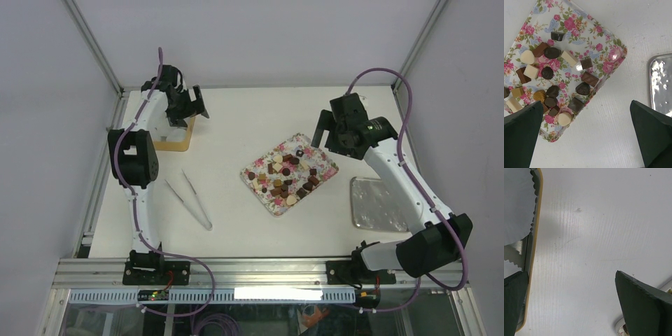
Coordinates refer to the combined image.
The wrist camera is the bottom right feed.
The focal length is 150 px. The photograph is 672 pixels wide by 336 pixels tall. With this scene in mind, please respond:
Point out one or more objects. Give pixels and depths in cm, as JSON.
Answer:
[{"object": "tan-rimmed box", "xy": [536, 210], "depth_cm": 17.7}]

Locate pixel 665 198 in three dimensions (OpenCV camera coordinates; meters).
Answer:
(0.126, -0.087, 0.262)

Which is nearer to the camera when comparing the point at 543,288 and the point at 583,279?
the point at 543,288

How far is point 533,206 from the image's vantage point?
0.570 feet

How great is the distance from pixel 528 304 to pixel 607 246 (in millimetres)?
153

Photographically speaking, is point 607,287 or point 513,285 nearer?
point 513,285

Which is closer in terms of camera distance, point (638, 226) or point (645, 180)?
point (645, 180)

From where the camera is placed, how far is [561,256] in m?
0.218

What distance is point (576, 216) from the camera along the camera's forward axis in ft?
0.667

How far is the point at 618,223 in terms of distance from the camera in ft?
0.788

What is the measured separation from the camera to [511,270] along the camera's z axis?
0.626 feet

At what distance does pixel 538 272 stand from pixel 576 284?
70 mm

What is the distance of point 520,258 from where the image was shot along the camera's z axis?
0.191m

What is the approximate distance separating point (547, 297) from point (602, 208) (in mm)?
159

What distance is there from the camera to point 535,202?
0.173 meters

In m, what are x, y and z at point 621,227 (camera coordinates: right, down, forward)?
(0.052, -0.039, 0.245)

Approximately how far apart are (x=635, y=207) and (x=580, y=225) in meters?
0.093

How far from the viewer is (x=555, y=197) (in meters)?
0.181
